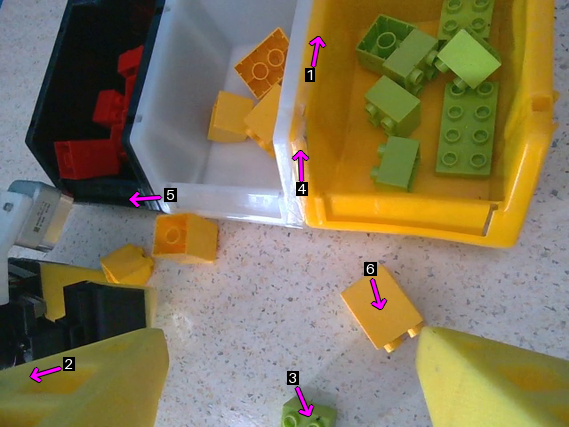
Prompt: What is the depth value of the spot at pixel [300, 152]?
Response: 19.5 centimetres.

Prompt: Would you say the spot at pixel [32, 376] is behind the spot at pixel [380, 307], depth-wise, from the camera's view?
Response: No.

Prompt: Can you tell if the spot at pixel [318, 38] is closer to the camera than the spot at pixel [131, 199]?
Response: Yes.

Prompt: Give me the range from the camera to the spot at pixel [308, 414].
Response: 21.5 centimetres.

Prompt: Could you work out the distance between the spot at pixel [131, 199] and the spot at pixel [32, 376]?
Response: 24.1 centimetres.

